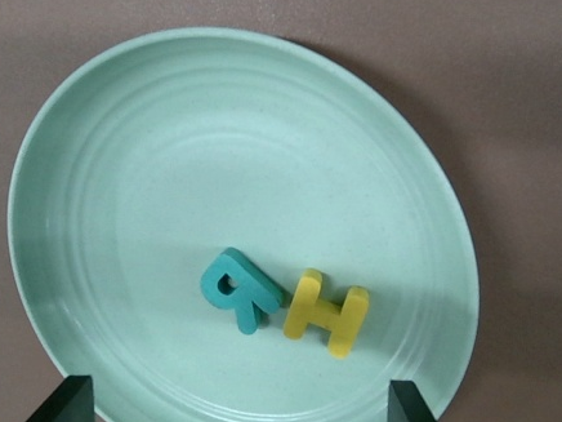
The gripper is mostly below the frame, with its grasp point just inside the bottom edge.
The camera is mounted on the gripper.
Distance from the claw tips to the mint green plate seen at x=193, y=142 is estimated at 11 centimeters.
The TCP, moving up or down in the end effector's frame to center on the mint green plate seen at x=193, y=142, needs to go 9 centimeters up.
